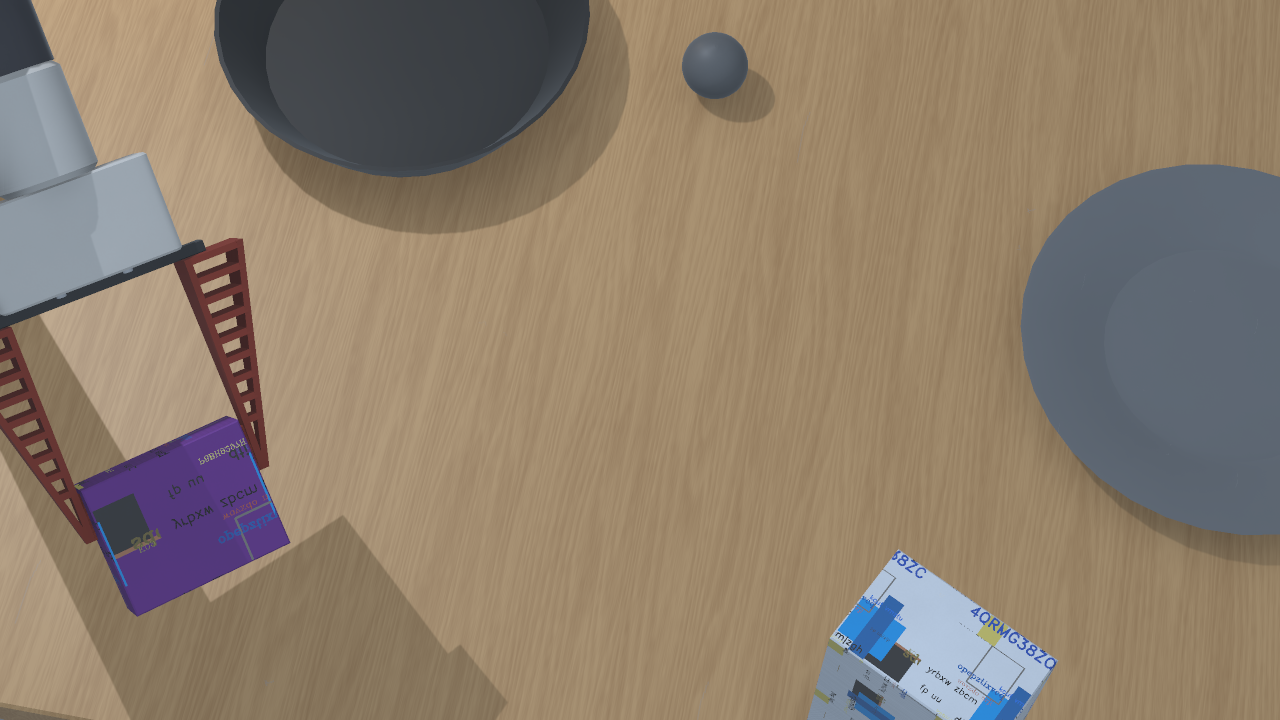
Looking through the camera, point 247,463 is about 3.5 ft away.
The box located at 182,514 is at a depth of 3.4 ft.
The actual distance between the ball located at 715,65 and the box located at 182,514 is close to 1.6 ft.
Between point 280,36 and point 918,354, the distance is 1.5 ft.
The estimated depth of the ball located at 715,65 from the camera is 4.4 ft.
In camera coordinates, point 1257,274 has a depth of 4.4 ft.
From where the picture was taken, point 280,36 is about 4.6 ft away.
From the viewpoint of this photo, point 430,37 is 4.6 ft away.
